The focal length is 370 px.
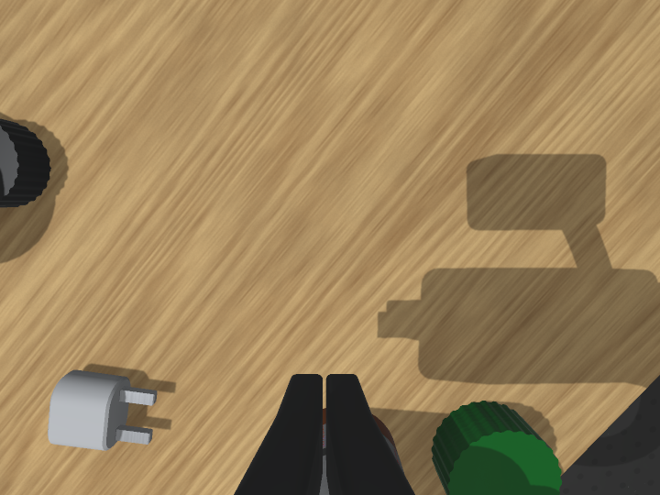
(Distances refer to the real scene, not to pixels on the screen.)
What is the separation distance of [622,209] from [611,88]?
0.209 feet

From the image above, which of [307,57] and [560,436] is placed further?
[560,436]

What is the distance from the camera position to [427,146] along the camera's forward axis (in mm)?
193

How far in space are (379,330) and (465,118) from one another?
12.1 centimetres

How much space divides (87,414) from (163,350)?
0.04m

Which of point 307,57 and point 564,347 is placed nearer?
point 307,57

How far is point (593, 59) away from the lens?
19.0 centimetres

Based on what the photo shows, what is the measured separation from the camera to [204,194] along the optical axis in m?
0.19

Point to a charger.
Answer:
(95,411)

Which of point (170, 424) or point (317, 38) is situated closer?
point (317, 38)

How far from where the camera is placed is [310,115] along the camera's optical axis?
18.9 cm

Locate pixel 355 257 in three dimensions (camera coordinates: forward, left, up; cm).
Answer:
(19.9, -1.4, -0.5)

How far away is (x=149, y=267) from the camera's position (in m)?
0.20

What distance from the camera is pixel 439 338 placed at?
0.678ft

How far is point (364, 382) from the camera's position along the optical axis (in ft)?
0.68

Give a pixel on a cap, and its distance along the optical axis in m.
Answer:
(493, 454), 0.186 m

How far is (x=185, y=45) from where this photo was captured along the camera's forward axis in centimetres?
18.3

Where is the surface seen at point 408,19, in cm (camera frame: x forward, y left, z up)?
(18.5, -3.9, 11.4)

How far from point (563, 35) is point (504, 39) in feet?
0.10
